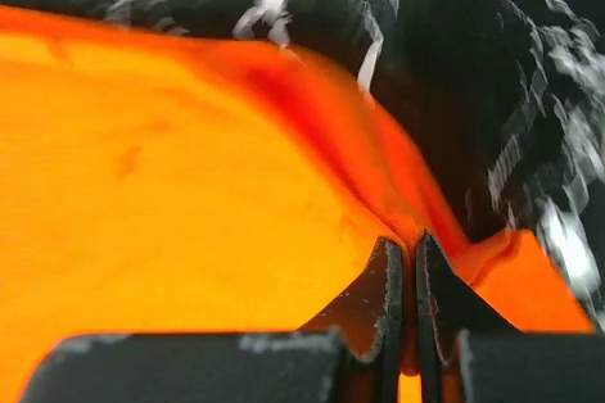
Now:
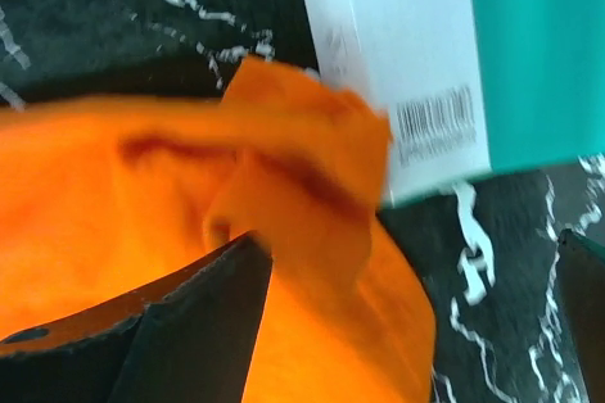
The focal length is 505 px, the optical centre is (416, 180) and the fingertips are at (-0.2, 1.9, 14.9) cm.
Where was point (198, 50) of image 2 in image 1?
[527, 21]
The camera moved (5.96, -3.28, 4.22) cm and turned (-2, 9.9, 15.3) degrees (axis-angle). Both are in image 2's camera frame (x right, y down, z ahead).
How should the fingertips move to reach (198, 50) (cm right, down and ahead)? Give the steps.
In image 1: (527, 21)
Lens distortion: small
With the camera's turn undone = (527, 21) rotated by (2, -9.9, -15.3) degrees = (392, -8)
Parallax in x = 392 − 198 = 194 px
Pixels from centre = 392 − 416 = -24 px
Depth = (focal length × move right − pixels from centre × move ahead) / parallax = (505 × 5.96 − (-24) × 4.22) / 194 = (3009.8 − (-101.28)) / 194 = 3111.08 / 194 = 16.0 cm
Right of the camera = (x − centre x) × depth / focal length = (198 − 416) × 16.0 / 505 = -6.9 cm
Down from the camera = (y − centre y) × depth / focal length = (50 − 180) × 16.0 / 505 = -4.1 cm
Offset = (right, down, depth) − fingertips = (-6.9, -4.1, 16.0) − (-0.2, 1.9, 14.9) = (-6.7, -6.0, 1.1) cm
Is that point where the fingertips would close? no
